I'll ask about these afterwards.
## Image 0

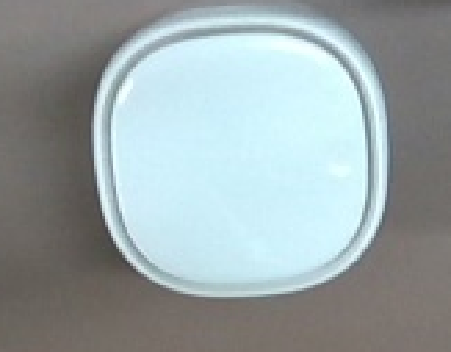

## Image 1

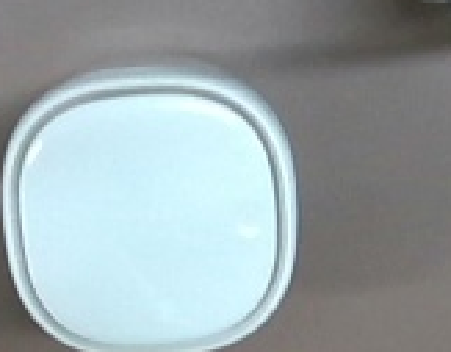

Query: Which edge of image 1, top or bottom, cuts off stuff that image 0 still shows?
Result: Bottom
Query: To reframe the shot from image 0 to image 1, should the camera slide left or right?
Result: Right
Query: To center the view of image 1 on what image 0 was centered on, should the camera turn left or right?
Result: Left
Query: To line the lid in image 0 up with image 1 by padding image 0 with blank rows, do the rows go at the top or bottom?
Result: Top
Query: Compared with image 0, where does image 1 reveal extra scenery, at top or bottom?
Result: Top
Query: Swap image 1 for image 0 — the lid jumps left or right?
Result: Right
